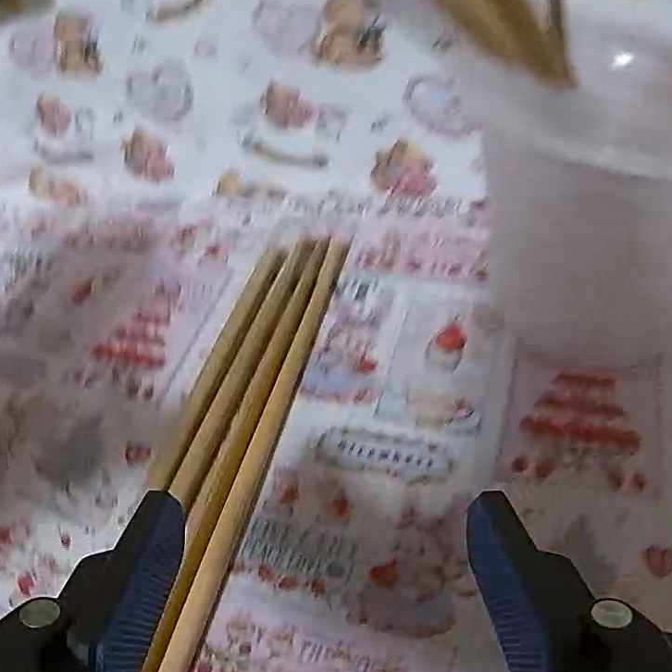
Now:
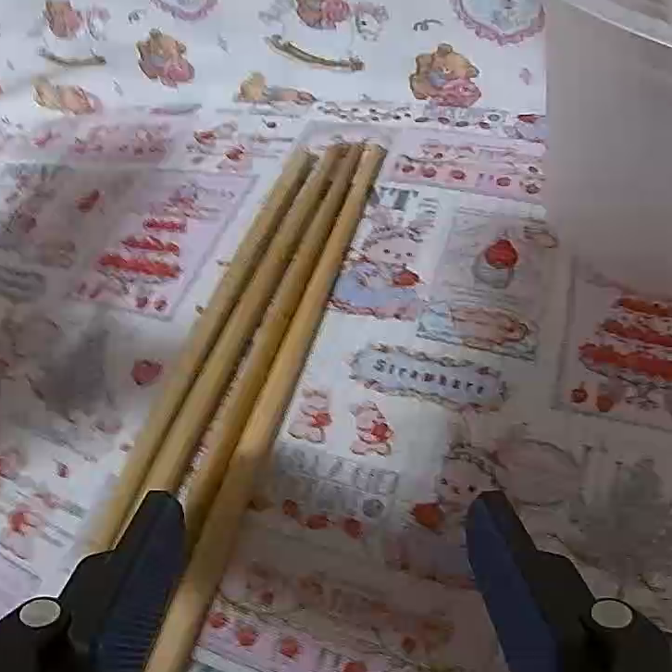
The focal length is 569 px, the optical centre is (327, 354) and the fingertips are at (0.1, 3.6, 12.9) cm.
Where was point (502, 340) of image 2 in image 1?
[450, 418]
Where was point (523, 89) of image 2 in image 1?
[474, 178]
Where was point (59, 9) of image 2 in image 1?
[49, 107]
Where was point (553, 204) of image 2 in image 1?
[497, 290]
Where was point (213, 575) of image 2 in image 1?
[200, 627]
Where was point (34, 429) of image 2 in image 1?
[39, 503]
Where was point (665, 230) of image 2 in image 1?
[594, 311]
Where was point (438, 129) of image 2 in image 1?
[397, 220]
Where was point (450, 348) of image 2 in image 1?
[403, 427]
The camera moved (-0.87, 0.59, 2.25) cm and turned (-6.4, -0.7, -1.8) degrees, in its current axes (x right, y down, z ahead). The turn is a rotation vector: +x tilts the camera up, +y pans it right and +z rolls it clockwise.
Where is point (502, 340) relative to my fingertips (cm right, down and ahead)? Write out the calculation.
In image 1: (450, 418)
Lens distortion: small
Corrected for the turn = (450, 418) rotated by (6.4, 0.7, 1.8) degrees = (455, 358)
Parallax in x = 455 - 502 = -47 px
Pixels from centre = 455 - 327 = 128 px
Depth = (focal length × move right - pixels from centre × move ahead) / parallax = (569 × (-0.87) - 128 × 2.25) / (-47) = (-495.03 - 288) / (-47) = -783.03 / (-47) = 16.7 cm
Right of the camera ≈ 5.3 cm
Down from the camera ≈ -0.4 cm
Offset = (right, down, depth) - fingertips = (5.3, -0.4, 16.7) - (0.1, 3.6, 12.9) = (5.2, -4.0, 3.8) cm
If I closed now, would that point be between the fingertips? no
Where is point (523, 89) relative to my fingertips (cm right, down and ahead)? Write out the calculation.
In image 1: (474, 178)
Lens distortion: too large to triangulate
Depth by eye ≈ 20.3 cm
Right of the camera ≈ 7.9 cm
Down from the camera ≈ -10.7 cm
Offset = (right, down, depth) - fingertips = (7.9, -10.7, 20.3) - (0.1, 3.6, 12.9) = (7.8, -14.3, 7.4) cm
If I closed now, would that point be between the fingertips? no
